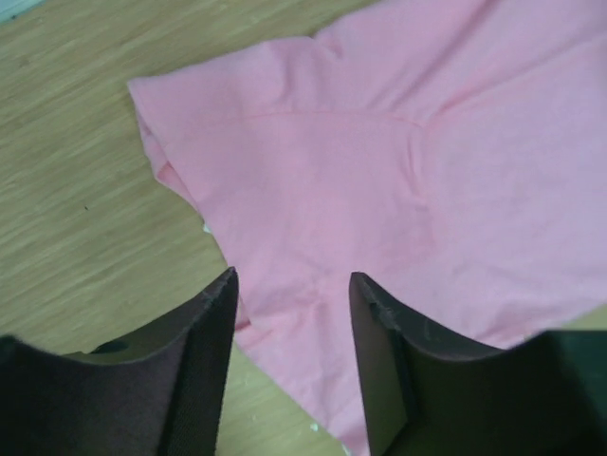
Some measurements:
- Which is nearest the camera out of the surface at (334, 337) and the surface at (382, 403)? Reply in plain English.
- Measured from the camera, the closer of the surface at (334, 337) and the surface at (382, 403) is the surface at (382, 403).
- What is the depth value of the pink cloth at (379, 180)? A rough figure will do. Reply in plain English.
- In this image, the depth of the pink cloth at (379, 180) is roughly 33cm.
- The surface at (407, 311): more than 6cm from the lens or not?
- yes
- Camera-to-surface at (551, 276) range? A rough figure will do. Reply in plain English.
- The surface at (551, 276) has a depth from the camera of 35cm.
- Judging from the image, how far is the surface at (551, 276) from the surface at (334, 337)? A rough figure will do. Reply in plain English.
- The distance separating the surface at (551, 276) and the surface at (334, 337) is roughly 21cm.
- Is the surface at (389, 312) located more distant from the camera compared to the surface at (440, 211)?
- no
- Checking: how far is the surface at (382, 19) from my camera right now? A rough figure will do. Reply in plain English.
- Along the camera's viewing axis, the surface at (382, 19) is 31cm out.
